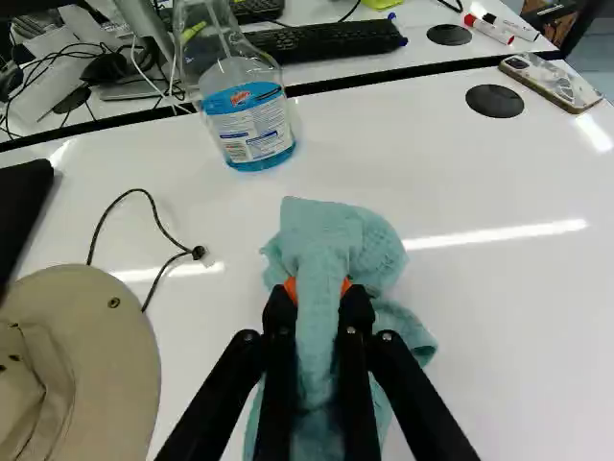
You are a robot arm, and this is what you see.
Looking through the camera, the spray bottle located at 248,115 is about 27.5 cm away.
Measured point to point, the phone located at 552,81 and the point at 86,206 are 77.8 cm apart.
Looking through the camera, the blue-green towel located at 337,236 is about 15.1 cm away.
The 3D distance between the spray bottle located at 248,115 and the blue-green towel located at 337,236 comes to 21.3 cm.
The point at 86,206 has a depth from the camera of 33.7 cm.
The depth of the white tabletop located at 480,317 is 23.0 cm.
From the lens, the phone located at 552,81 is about 37.2 cm away.
